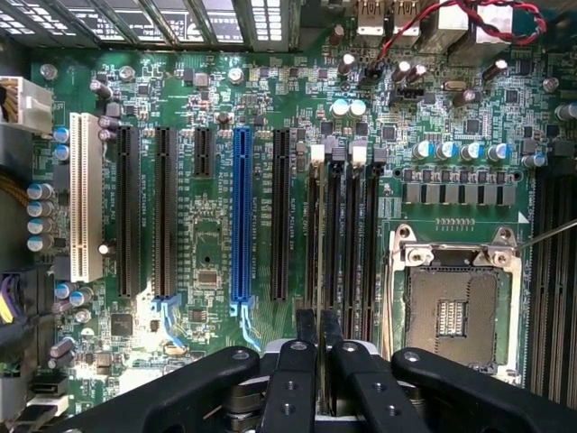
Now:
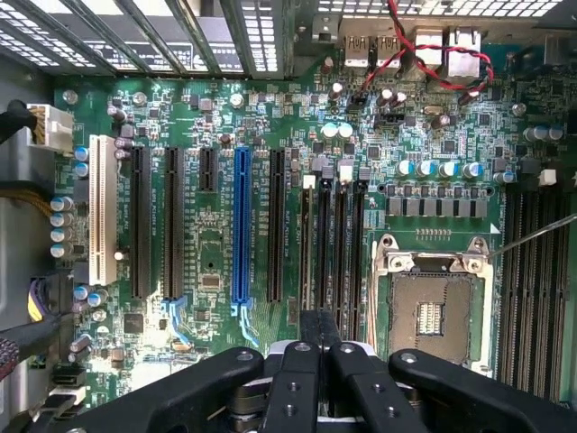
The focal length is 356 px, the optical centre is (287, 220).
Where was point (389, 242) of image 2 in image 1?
[405, 233]
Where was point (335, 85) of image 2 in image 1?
[347, 56]
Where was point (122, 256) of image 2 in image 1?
[107, 250]
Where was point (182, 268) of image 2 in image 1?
[175, 263]
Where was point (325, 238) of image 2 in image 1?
[335, 229]
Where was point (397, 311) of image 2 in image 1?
[415, 310]
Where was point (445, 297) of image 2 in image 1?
[468, 294]
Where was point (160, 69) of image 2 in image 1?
[149, 40]
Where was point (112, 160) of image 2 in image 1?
[96, 141]
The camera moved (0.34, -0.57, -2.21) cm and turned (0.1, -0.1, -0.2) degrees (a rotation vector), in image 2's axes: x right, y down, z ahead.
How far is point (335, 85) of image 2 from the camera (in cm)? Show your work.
Same point in image 1: (347, 56)
Lens distortion: small
Corrected for the turn = (347, 56) rotated by (-0.1, 0.1, 0.2) degrees = (348, 57)
Shift in y = 57 - 85 = -28 px
Pixels from centre = 57 - 220 = -163 px
Depth = (focal length * move down - pixels from centre * move ahead) / shift = (356 * (-0.57) - (-163) * (-2.21)) / (-28) = (-202.92 - 360.23) / (-28) = -563.15 / (-28) = 20.1 cm
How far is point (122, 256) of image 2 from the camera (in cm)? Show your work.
Same point in image 1: (107, 250)
Lens distortion: small
Corrected for the turn = (107, 250) rotated by (-0.1, 0.1, 0.2) degrees = (108, 250)
Shift in x = 108 - 122 = -14 px
Pixels from centre = 108 - 287 = -179 px
Depth = (focal length * move right - pixels from centre * move ahead) / shift = (356 * 0.34 - (-179) * (-2.21)) / (-14) = (121.04 - 395.59) / (-14) = -274.55 / (-14) = 19.6 cm
